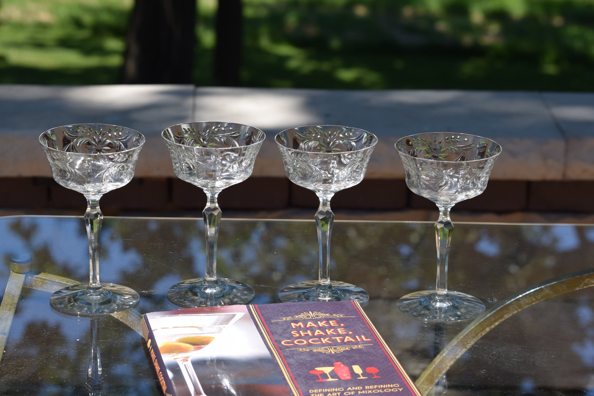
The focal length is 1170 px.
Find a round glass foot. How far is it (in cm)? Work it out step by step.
Location: (93, 300)
Edge pixels: (49, 302), (139, 297)
Span in pixels = sqrt((139 - 49)^2 + (302 - 297)^2) = 90 px
True span ≈ 8.0 cm
Distance from the camera = focal length * true span / span in pixels = 1170 * 8.0 / 90 = 104.0 cm
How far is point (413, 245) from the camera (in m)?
1.18
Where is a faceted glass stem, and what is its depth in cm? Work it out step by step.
Location: (94, 239)
Edge pixels: (92, 196), (95, 290)
Span in pixels = sqrt((95 - 92)^2 + (290 - 196)^2) = 94 px
True span ≈ 8.1 cm
Distance from the camera = focal length * true span / span in pixels = 1170 * 8.1 / 94 = 100.8 cm
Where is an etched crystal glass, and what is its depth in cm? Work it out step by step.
Location: (92, 179)
Edge pixels: (91, 124), (94, 314)
Span in pixels = sqrt((94 - 91)^2 + (314 - 124)^2) = 190 px
True span ≈ 16.5 cm
Distance from the camera = focal length * true span / span in pixels = 1170 * 16.5 / 190 = 101.6 cm
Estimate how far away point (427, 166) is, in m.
0.97
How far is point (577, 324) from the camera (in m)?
1.02
